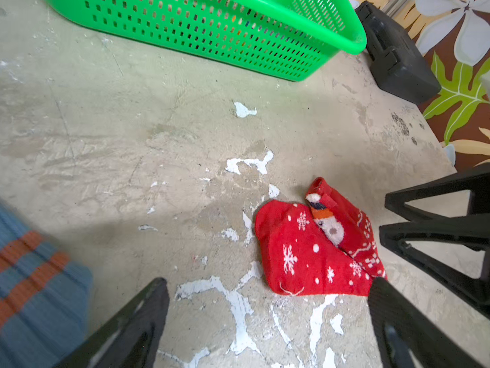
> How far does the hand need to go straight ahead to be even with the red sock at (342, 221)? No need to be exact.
12 centimetres in the pointing direction.
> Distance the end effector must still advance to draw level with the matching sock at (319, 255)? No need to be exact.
Something like 9 centimetres.
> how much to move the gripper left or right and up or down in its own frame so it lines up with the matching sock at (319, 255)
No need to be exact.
Go 5 centimetres right and 8 centimetres down.
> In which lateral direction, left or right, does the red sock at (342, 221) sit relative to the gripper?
Right.
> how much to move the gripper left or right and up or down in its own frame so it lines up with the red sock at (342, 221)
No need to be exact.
Move 7 centimetres right and 6 centimetres down.
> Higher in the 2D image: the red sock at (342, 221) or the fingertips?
In the 2D image, the red sock at (342, 221) appears higher than the fingertips.
